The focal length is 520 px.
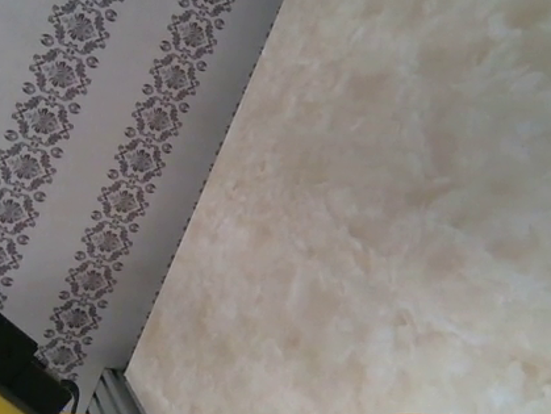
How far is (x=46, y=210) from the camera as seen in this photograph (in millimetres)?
643

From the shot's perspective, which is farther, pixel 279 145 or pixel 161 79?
pixel 161 79

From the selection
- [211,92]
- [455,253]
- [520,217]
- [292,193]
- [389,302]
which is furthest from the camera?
[211,92]

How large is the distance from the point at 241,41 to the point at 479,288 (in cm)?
50.9

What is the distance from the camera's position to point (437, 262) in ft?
1.23

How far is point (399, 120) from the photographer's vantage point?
0.45 metres

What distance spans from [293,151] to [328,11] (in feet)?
0.54

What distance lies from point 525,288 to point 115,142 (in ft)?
1.70

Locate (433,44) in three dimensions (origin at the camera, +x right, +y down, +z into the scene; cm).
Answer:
(13.1, -13.5, 45.0)

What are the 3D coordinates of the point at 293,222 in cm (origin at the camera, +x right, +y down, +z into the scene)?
(1.7, 1.6, 51.3)

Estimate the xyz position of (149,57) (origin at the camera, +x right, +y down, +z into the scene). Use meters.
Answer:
(-0.163, -0.192, 0.668)

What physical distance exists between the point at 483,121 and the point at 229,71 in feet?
1.39

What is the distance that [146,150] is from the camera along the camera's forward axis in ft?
2.28

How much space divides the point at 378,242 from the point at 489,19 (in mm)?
189

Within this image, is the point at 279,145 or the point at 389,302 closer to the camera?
the point at 389,302

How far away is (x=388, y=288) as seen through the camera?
15.77 inches

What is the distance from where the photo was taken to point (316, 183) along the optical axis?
1.662ft

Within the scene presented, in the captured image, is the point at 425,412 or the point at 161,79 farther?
the point at 161,79

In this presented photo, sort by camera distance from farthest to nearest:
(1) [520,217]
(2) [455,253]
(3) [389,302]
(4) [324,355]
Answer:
(4) [324,355], (3) [389,302], (2) [455,253], (1) [520,217]

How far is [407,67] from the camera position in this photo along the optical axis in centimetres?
46.5

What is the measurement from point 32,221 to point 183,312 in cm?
22.6

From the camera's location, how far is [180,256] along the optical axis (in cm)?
66.7

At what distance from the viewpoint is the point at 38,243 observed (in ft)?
2.12
